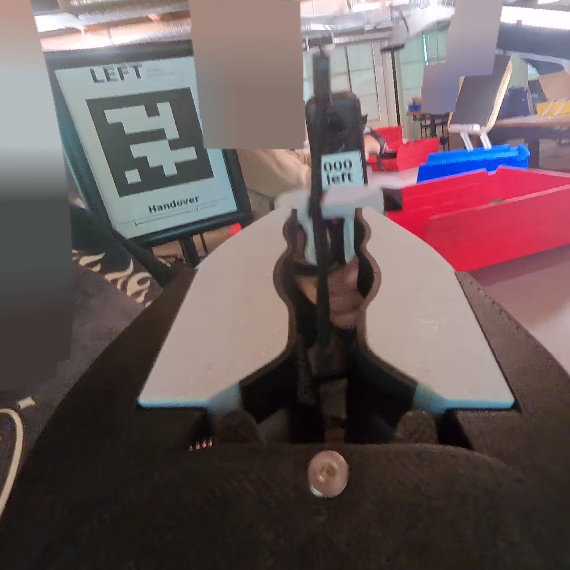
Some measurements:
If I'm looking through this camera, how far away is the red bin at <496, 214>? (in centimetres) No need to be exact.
44
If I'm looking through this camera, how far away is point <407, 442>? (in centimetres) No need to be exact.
6
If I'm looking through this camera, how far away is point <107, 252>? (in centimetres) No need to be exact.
36
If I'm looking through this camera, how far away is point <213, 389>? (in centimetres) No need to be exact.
7
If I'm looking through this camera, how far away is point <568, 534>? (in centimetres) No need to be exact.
5
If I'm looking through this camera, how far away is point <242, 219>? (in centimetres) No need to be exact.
65
